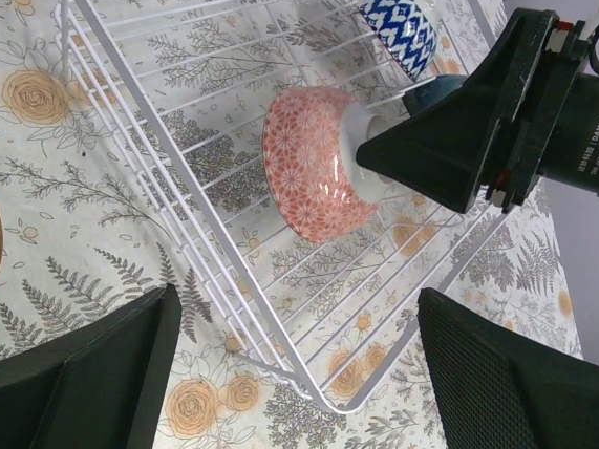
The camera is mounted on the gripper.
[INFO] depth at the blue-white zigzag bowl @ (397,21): 40.3 cm
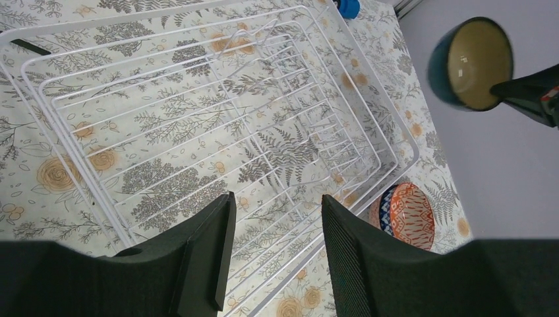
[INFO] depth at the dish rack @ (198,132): 39.2 cm
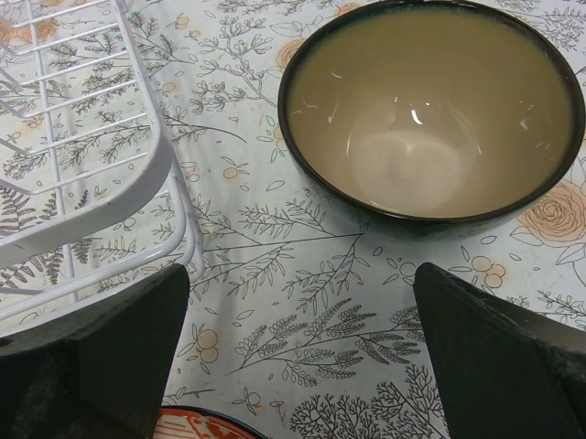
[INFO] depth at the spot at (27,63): 30.7 cm
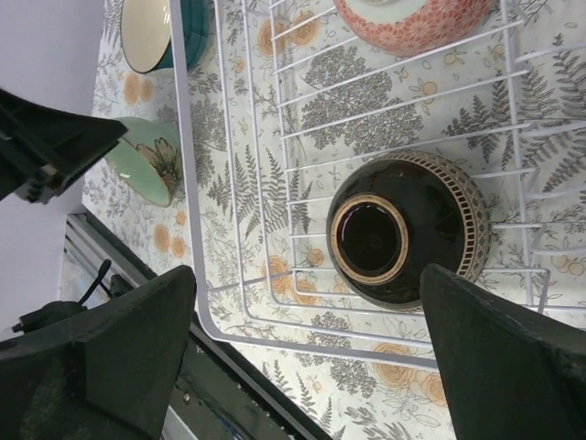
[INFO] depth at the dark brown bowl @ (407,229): 22.0 cm
